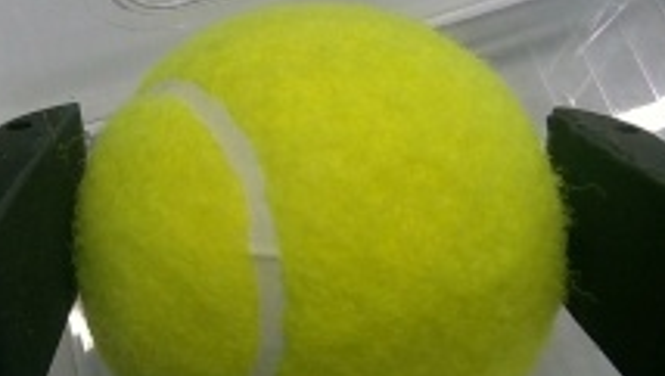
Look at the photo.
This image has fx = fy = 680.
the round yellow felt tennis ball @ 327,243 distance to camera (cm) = 8
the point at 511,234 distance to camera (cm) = 9
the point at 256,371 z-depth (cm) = 8
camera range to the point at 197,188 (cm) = 8
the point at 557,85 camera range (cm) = 15
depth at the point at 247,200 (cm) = 8
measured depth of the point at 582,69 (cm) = 15
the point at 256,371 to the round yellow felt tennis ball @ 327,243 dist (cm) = 2
